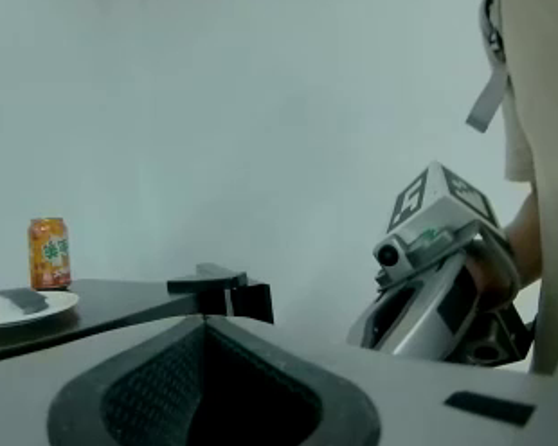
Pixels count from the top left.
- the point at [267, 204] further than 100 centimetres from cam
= No.
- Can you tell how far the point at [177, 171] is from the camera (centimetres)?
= 70.0
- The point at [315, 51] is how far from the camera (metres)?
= 0.684
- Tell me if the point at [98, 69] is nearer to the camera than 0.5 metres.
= No.
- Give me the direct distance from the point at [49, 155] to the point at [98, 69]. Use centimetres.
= 36.5
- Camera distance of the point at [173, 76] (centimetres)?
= 70.3
